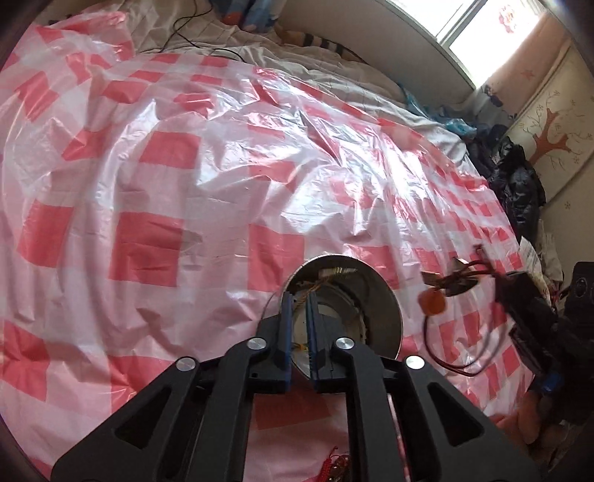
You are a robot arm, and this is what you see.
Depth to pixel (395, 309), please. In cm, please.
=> Around 15.6 centimeters.
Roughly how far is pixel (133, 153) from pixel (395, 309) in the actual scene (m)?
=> approx 0.259 meters
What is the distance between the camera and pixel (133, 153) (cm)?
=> Maybe 15.9 centimeters.
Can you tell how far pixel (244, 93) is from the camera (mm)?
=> Its depth is about 315 millimeters.
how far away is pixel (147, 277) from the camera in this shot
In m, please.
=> It's roughly 0.134 meters from the lens.
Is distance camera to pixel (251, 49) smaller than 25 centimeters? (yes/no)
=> no
